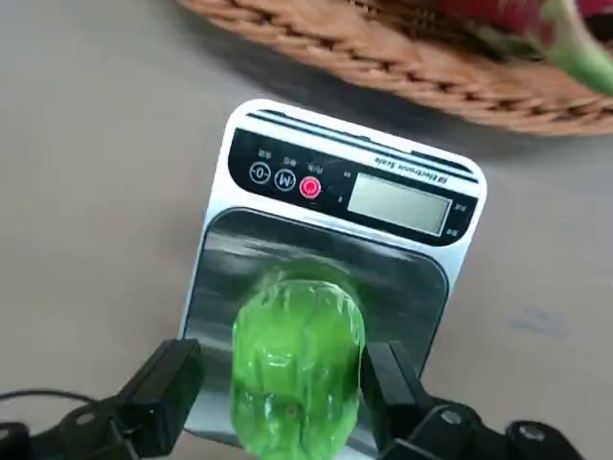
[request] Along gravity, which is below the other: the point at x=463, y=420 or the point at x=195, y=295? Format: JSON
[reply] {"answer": "point at x=195, y=295"}
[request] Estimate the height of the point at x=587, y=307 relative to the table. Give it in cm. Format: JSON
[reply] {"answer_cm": 0}
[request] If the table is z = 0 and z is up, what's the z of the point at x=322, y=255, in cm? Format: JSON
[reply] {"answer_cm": 2}
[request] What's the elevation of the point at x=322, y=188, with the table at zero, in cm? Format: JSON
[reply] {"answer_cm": 2}
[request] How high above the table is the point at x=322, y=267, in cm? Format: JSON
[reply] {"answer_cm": 2}
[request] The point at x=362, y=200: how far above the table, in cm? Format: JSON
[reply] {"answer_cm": 2}
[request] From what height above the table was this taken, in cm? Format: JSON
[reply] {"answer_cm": 23}
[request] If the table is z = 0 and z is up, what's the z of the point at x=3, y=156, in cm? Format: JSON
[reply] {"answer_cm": 0}
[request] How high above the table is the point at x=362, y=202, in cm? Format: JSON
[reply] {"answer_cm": 2}
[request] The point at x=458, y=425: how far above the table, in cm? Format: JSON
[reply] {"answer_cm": 15}
